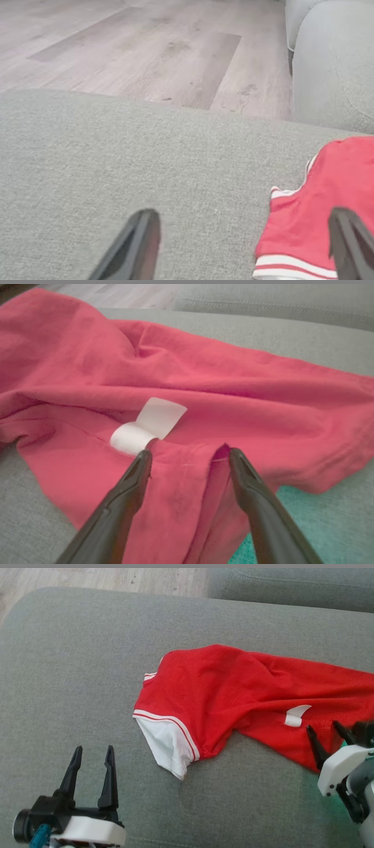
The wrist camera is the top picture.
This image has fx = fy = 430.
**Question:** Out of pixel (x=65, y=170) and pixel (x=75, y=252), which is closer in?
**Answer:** pixel (x=75, y=252)

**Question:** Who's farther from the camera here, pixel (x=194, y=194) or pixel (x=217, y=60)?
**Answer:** pixel (x=217, y=60)

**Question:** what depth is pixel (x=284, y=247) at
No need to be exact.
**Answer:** 0.25 m

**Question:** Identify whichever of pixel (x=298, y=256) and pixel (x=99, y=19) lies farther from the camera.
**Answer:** pixel (x=99, y=19)

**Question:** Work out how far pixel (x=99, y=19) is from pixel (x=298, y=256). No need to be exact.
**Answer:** 2.31 m

